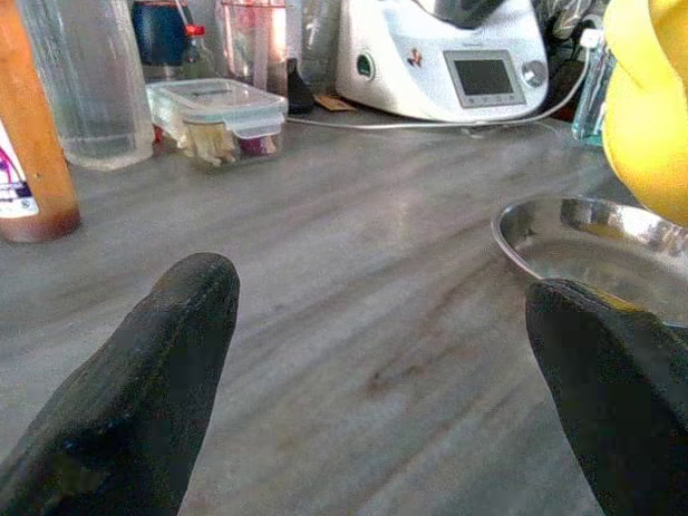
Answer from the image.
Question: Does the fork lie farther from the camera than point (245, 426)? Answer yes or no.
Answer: This image doesn't seem to have a fork in it.

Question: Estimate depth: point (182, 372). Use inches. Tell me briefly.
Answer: 2.8 in or so.

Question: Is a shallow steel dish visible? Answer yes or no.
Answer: yes

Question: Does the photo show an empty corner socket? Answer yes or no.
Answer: no

